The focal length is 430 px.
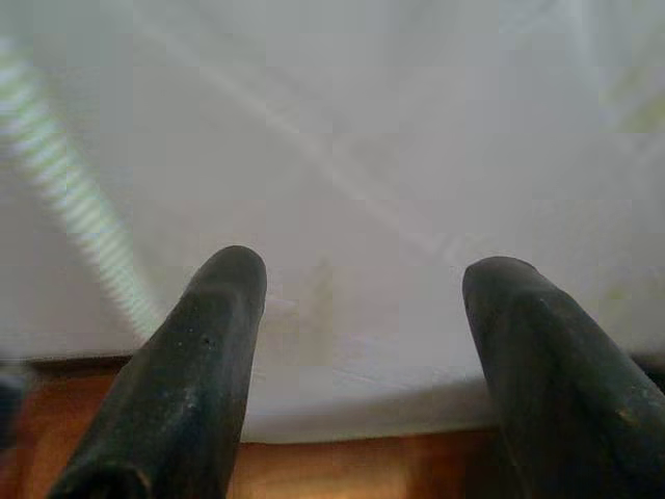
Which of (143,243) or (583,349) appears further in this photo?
(143,243)

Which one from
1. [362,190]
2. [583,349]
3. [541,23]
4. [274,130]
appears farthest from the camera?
[362,190]

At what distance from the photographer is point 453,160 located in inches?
7.27

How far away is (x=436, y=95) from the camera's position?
155mm

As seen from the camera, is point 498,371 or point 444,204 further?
point 444,204

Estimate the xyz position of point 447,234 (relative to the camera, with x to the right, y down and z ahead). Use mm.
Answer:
(63, -9, 238)

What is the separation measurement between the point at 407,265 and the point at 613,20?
0.523 feet

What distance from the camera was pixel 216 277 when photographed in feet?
0.264

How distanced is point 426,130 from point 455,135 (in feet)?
0.043

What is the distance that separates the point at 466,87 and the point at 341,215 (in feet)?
0.276

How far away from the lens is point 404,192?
0.658ft

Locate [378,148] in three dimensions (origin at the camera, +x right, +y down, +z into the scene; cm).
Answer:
(1.8, -4.3, 17.5)

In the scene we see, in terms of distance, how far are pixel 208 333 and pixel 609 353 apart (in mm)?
60

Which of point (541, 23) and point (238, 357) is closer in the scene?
point (238, 357)

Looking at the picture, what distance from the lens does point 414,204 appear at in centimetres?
21.0

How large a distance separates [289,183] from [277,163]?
13 mm

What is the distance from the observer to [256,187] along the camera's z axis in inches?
7.41

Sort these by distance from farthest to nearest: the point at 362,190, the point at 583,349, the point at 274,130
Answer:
the point at 362,190 → the point at 274,130 → the point at 583,349

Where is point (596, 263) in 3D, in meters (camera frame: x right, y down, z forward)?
(0.184, 0.009, 0.295)

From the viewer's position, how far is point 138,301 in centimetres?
26.4

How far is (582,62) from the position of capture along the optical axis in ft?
0.491

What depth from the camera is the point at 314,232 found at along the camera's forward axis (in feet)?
0.726
